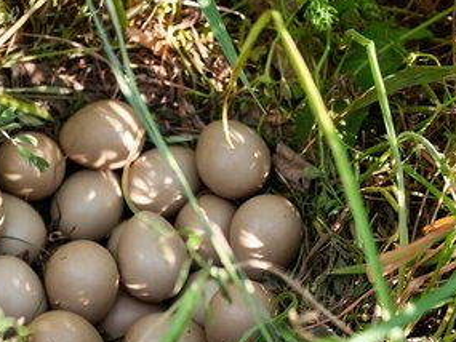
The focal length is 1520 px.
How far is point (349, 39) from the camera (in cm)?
78.4
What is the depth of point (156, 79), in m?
0.821
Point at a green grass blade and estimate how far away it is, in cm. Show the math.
Position in the image: (341, 165)
Opposite edges: (277, 11), (392, 312)
Size in pixels = sqrt((392 - 277)^2 + (312 - 11)^2) = 322 px
Real size: about 12.7 cm
Depth = focal length * real size / size in pixels = 1520 * 12.7 / 322 = 60.0 cm
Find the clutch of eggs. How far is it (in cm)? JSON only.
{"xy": [122, 242], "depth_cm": 77.6}
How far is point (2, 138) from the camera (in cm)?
79.3
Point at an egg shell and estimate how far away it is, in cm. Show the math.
Position in the image: (151, 258)
Opposite edges: (144, 211), (157, 301)
Size in pixels = sqrt((157 - 144)^2 + (301 - 211)^2) = 91 px
Real size: about 4.5 cm
Depth = focal length * real size / size in pixels = 1520 * 4.5 / 91 = 75.2 cm
